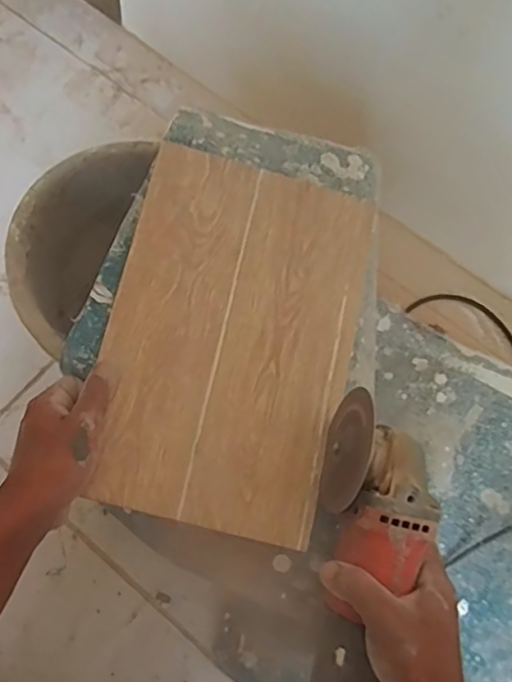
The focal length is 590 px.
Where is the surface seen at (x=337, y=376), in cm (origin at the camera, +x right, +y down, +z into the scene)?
(7.0, 3.3, 52.9)

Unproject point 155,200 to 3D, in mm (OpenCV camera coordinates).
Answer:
(-94, -127, 544)

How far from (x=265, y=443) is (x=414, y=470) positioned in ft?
0.399

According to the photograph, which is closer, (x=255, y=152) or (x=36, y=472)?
(x=36, y=472)

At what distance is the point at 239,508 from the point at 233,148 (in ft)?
1.132

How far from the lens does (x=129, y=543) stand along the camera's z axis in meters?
0.638

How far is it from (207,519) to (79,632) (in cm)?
25.7

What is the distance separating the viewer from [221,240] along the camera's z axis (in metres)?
0.547

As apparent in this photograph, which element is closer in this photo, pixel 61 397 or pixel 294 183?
pixel 61 397

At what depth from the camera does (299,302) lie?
1.785 feet

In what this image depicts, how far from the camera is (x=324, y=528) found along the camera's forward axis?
1.709 ft

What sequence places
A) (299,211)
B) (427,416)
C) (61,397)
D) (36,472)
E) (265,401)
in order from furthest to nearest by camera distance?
(427,416), (299,211), (265,401), (61,397), (36,472)

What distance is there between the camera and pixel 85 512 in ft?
2.130

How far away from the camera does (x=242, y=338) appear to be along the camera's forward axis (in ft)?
1.706

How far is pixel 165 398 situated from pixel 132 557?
24.9 cm

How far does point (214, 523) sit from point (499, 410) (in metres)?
0.411

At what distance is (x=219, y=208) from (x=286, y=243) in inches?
2.77

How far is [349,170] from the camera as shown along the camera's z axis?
0.639 metres

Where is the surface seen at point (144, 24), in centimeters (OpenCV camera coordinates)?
(-17.2, -47.6, 91.6)

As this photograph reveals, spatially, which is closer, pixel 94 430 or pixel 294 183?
pixel 94 430

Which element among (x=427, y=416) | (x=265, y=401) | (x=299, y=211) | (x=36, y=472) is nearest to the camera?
(x=36, y=472)

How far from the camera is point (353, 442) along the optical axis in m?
0.447

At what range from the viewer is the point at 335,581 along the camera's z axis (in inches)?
16.79
